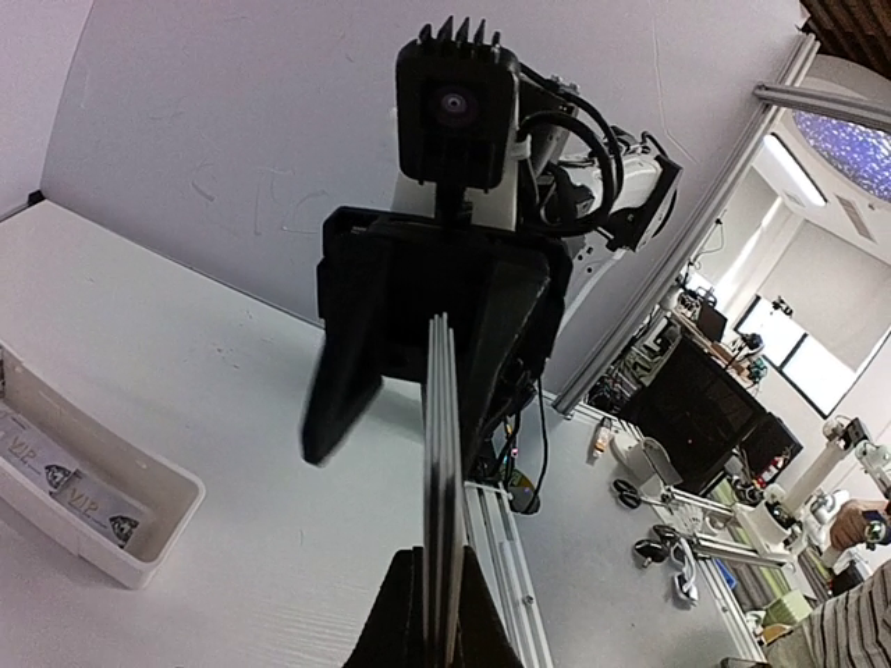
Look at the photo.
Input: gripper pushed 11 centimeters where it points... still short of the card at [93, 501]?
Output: Yes
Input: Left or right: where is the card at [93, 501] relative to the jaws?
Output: Left
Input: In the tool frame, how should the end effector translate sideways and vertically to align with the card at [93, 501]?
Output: 26.9 centimeters to the left and 16.4 centimeters down
